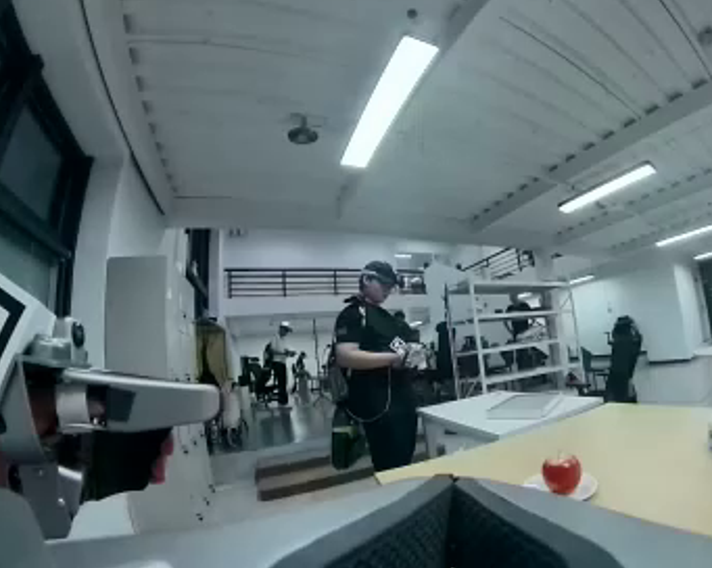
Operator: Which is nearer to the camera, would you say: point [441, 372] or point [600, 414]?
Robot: point [600, 414]
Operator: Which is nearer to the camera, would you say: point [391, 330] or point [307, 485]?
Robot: point [391, 330]
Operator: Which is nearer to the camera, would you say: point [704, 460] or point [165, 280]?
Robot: point [704, 460]
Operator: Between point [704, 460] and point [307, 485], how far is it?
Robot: 8.9ft
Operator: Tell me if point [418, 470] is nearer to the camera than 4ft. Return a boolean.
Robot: true
